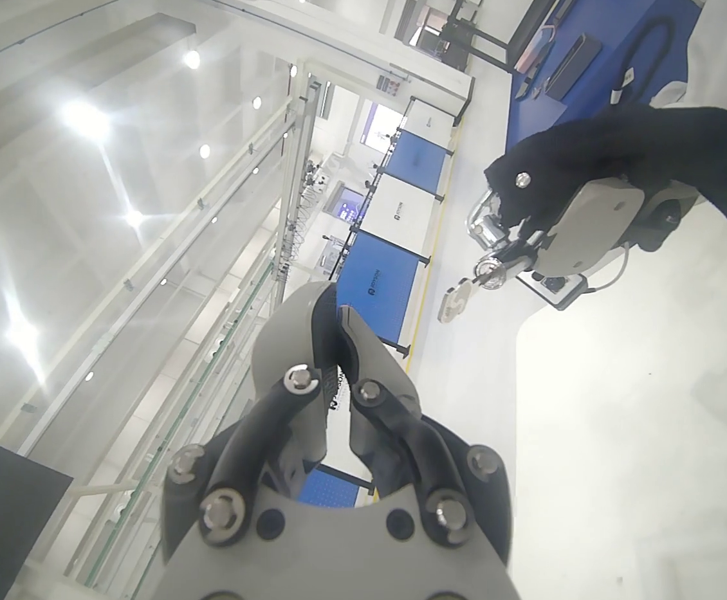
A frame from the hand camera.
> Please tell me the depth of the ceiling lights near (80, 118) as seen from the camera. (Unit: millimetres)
3541
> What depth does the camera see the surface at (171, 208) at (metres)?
5.069
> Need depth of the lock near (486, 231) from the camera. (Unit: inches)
7.3
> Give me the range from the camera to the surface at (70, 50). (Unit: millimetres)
3483
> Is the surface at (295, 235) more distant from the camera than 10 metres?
nope
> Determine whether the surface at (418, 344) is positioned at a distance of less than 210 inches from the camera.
yep
